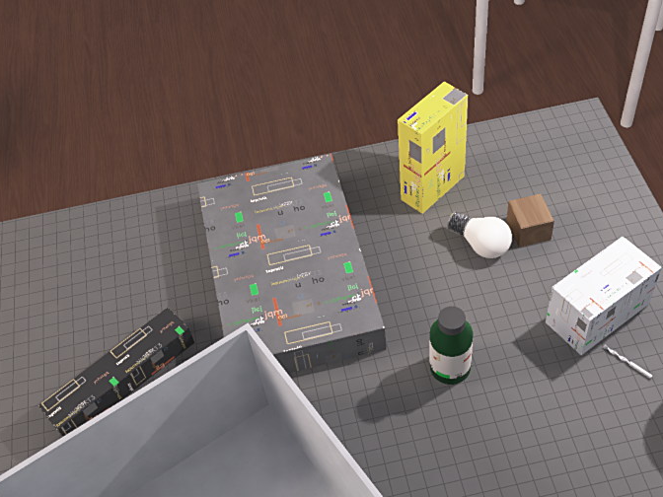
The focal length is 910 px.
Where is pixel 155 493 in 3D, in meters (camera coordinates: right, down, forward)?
(-0.198, 0.276, 1.022)

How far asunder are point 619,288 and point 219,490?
51.0cm

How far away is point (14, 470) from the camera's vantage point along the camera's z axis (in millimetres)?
871

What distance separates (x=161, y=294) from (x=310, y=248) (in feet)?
0.687

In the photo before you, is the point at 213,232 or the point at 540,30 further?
the point at 540,30

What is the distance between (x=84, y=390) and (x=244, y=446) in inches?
7.96

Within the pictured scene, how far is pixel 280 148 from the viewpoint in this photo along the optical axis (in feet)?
7.503

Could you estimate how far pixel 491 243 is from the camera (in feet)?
3.747

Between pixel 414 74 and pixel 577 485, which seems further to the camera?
pixel 414 74

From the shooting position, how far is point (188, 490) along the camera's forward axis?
102.0cm

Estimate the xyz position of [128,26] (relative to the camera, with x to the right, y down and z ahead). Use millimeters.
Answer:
(-588, -646, 2637)

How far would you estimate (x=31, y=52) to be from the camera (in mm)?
2602

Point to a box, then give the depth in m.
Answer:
(291, 263), 1.139 m

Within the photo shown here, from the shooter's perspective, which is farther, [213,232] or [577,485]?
[213,232]

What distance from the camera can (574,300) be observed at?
1.039 metres

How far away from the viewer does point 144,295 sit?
1.194 metres

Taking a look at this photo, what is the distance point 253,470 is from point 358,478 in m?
0.220

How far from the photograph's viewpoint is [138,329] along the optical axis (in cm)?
111.8
